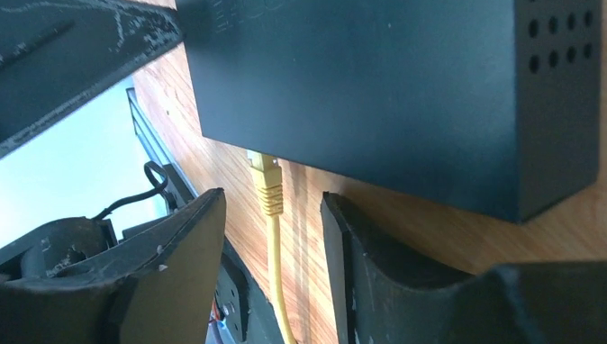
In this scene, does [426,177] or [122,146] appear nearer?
[426,177]

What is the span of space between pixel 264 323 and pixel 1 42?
22.9 cm

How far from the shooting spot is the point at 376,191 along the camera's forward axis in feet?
0.42

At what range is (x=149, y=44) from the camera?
0.437 feet

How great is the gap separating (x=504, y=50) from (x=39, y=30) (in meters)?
0.14

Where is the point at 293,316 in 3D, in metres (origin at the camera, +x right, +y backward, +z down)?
(-0.006, -0.226, 0.083)

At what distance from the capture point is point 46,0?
0.386ft

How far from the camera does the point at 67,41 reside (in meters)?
0.12

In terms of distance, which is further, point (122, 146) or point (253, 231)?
point (122, 146)

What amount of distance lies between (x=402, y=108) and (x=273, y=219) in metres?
0.11

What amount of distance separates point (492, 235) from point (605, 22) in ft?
0.17

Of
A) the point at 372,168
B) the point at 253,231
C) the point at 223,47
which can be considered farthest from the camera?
the point at 253,231

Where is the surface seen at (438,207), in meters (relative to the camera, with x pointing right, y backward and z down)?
(0.037, -0.108, 0.010)

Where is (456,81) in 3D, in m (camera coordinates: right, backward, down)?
(0.024, -0.062, -0.014)

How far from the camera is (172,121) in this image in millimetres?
362

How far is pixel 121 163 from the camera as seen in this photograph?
60.6 centimetres

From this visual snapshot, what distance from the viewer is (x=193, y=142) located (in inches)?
12.48

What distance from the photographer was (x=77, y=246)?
0.29m

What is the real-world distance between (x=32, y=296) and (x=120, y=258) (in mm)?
40

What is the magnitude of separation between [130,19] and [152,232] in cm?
7.7

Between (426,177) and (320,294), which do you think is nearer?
(426,177)

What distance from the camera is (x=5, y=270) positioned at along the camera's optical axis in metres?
0.28

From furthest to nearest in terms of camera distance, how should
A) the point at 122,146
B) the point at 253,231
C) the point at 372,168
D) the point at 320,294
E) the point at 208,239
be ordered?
the point at 122,146
the point at 253,231
the point at 320,294
the point at 208,239
the point at 372,168
